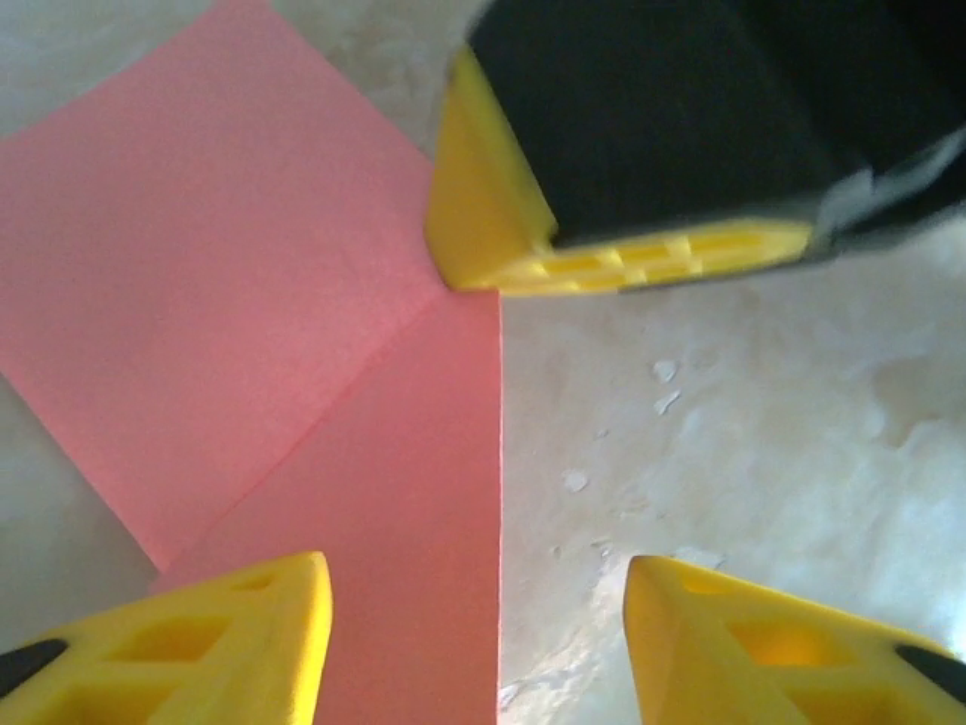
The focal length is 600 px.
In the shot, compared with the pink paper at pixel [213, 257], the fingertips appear lower.
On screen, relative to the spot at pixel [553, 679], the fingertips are higher.
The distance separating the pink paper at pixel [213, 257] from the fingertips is 10.5 centimeters.
